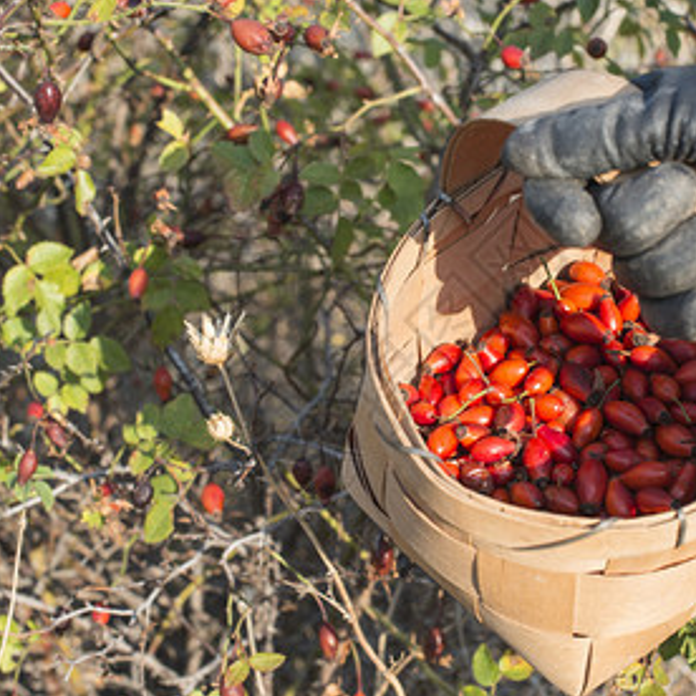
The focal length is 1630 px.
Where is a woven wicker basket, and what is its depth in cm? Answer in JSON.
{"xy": [581, 558], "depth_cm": 62.6}
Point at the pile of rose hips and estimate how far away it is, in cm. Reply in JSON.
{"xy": [586, 404], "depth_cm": 81.3}
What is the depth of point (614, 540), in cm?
62.5
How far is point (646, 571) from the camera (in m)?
0.642
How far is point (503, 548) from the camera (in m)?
0.633
